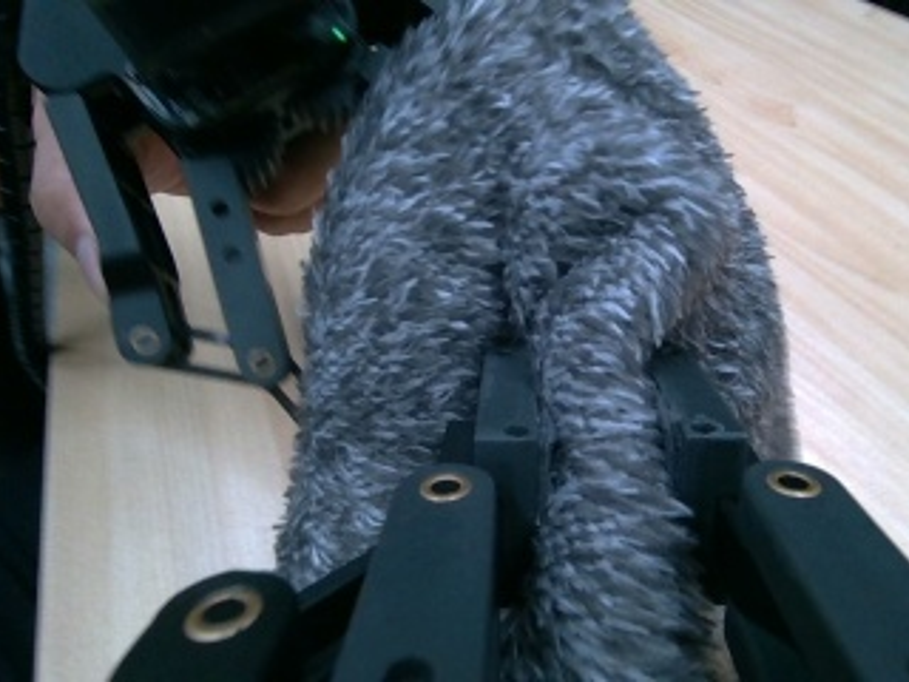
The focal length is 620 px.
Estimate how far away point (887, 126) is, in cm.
37.1
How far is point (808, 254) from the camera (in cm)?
29.8
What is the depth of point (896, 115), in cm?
37.9
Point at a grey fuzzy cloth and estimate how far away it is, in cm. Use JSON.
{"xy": [535, 217], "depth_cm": 9.3}
